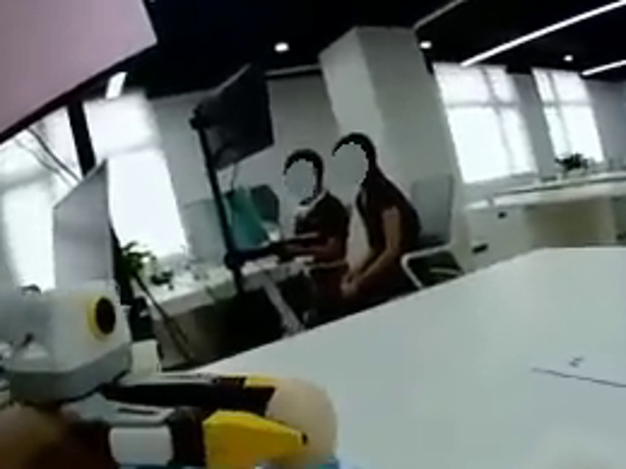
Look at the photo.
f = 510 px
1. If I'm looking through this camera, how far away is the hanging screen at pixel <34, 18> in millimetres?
Roughly 751 mm.
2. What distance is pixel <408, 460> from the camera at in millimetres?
Pixel <408, 460> sits about 328 mm away.
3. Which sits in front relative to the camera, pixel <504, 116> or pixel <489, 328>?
I'd say pixel <489, 328>.
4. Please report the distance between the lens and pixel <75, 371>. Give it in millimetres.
248 mm, roughly.
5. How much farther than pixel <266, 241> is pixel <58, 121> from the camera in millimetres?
It's 2226 mm deeper.
